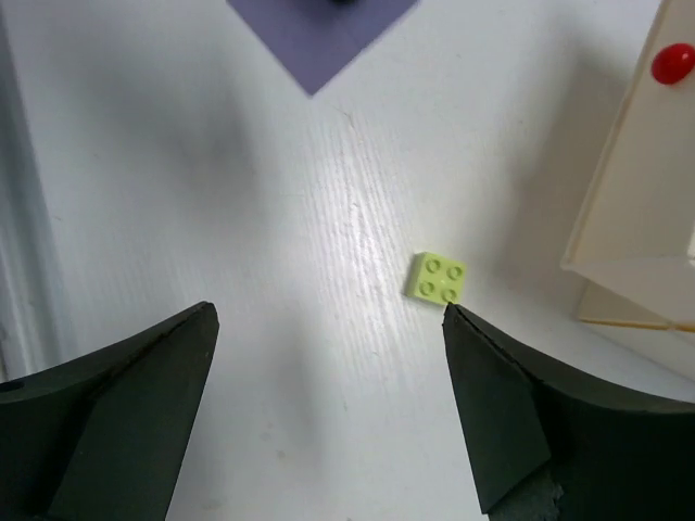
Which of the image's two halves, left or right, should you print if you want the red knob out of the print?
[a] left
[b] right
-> [a] left
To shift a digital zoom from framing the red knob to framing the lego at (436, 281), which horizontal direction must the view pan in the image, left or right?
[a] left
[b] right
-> [a] left
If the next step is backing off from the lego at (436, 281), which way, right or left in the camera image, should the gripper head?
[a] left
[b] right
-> [a] left
